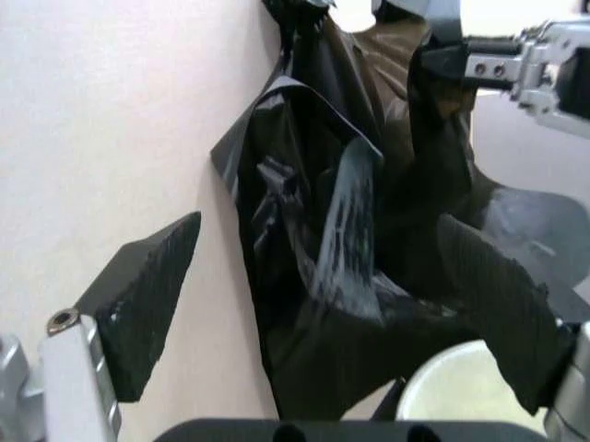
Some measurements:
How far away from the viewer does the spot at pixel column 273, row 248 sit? The camera is separated from the spot at pixel column 273, row 248 by 28.9 cm.
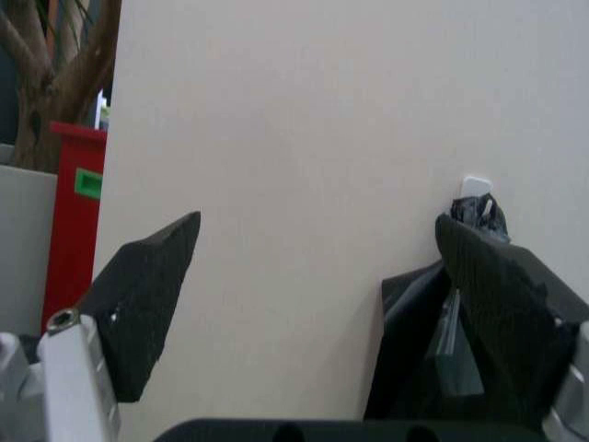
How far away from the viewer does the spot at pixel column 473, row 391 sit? The camera is separated from the spot at pixel column 473, row 391 by 44.8 cm.
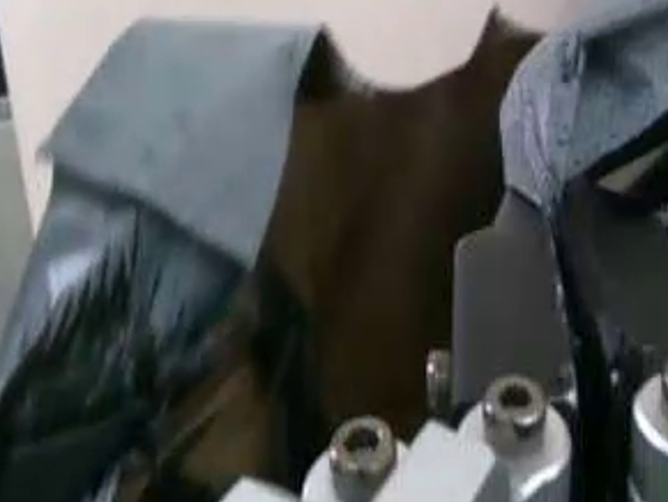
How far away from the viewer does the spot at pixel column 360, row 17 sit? The camera is separated from the spot at pixel column 360, row 17 by 50.8 cm.
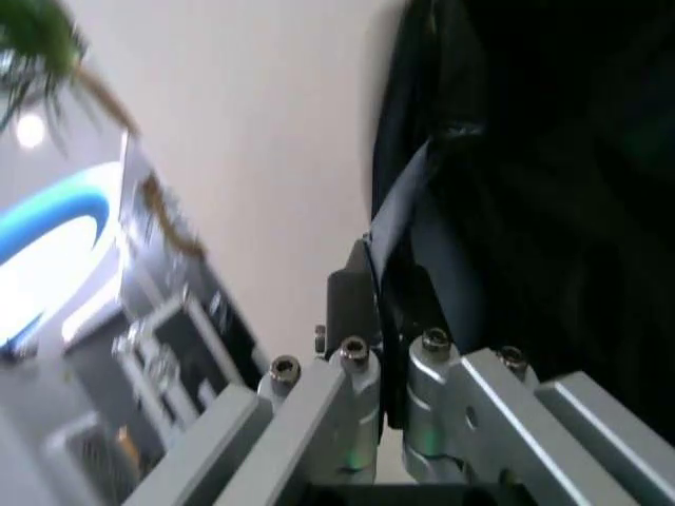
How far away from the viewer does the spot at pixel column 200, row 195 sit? The camera is separated from the spot at pixel column 200, row 195 by 64.0 cm.
